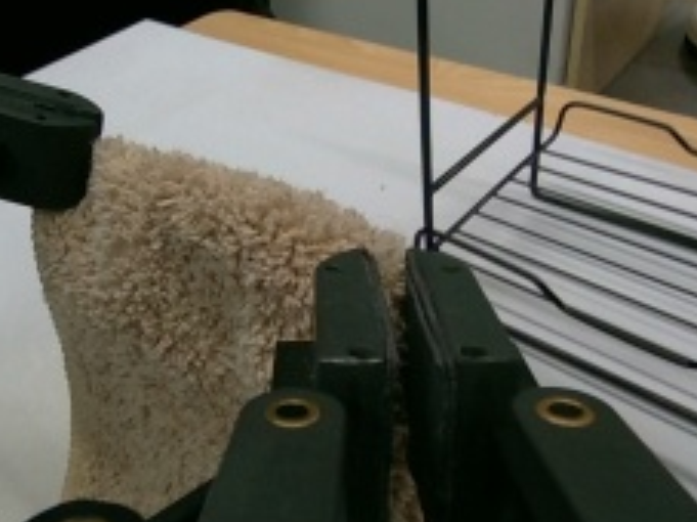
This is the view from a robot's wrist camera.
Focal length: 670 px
From the viewpoint of this photo, the towel at (x=167, y=293) is 14 cm away.
The real-world distance between the towel at (x=167, y=293) and the point at (x=216, y=363) is approximately 2 cm.
The Euclidean distance from the point at (x=541, y=216) to the point at (x=228, y=1) measures 162 cm.
